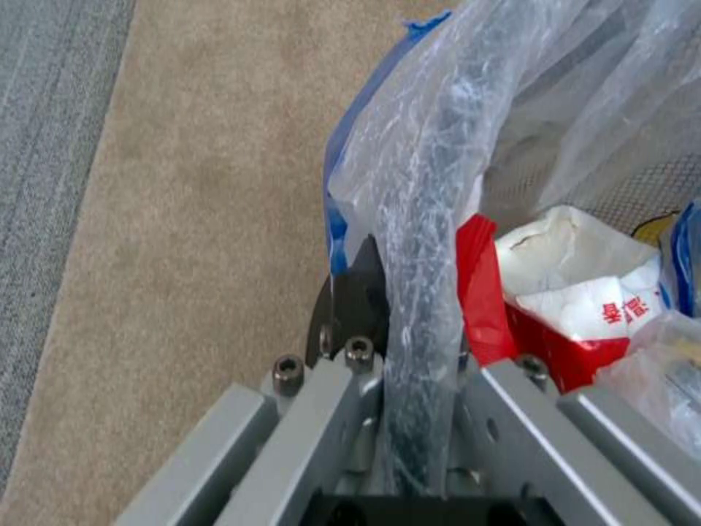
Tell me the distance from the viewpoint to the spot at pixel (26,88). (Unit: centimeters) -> The spot at pixel (26,88) sits about 52.2 centimeters away.
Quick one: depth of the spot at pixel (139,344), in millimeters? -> About 388 millimeters from the camera.
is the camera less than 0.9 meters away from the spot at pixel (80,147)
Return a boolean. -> true
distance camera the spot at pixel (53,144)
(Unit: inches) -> Roughly 19.1 inches.
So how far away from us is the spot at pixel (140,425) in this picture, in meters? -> Depth: 0.362 meters.
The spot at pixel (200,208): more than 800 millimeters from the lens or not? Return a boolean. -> false
